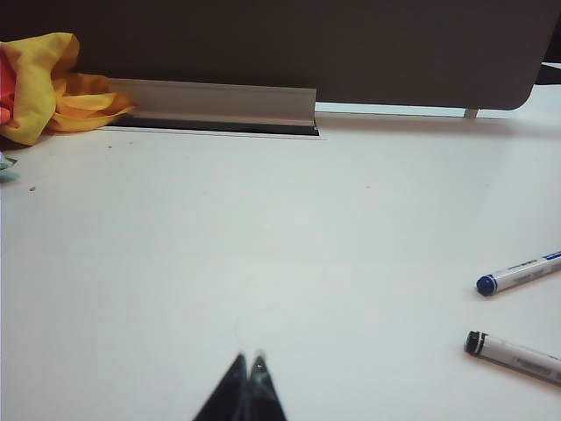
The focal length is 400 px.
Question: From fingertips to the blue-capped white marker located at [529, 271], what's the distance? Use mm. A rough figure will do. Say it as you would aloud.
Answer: Three hundred forty-nine millimetres

